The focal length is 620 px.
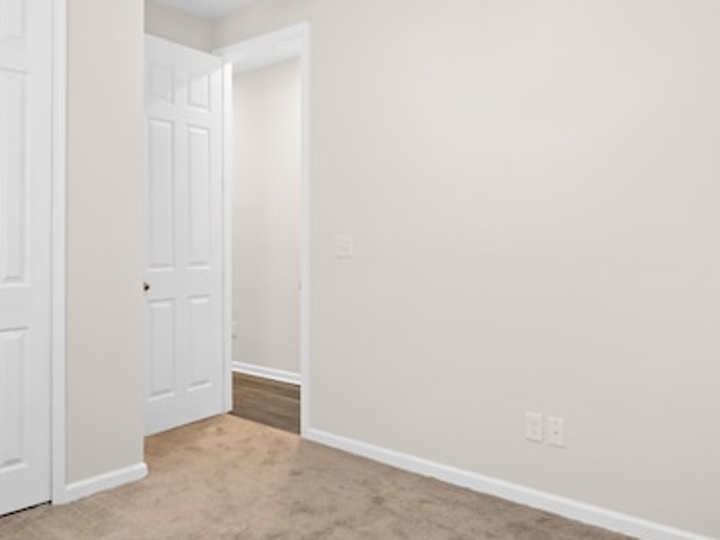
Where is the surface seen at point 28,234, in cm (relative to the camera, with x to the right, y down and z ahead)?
(-138, -15, 244)

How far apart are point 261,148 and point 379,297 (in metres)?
2.30

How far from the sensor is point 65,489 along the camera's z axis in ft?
8.49

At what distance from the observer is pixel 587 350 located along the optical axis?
2.71 metres

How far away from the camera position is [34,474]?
2.51 meters

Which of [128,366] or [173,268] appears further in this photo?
[173,268]

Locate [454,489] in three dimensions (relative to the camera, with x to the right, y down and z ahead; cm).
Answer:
(41, 100, 299)

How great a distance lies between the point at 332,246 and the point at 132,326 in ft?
3.86

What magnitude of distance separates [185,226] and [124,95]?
3.75 feet

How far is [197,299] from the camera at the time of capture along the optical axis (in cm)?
388

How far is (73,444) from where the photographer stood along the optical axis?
264cm

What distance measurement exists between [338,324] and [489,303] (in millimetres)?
885

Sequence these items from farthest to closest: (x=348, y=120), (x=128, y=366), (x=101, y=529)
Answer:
(x=348, y=120) → (x=128, y=366) → (x=101, y=529)

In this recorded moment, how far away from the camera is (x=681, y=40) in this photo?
245 cm

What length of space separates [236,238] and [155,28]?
6.60 ft

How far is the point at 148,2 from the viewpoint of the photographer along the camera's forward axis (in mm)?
3653

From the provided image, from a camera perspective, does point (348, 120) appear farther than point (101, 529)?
Yes

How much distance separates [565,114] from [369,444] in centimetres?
188

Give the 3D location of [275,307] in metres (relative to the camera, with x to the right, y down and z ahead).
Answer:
(-0.70, 0.30, 5.04)

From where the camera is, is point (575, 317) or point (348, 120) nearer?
point (575, 317)

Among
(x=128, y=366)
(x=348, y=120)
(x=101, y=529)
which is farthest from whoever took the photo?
(x=348, y=120)

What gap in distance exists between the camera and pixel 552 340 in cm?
279

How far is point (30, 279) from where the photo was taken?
96.6 inches
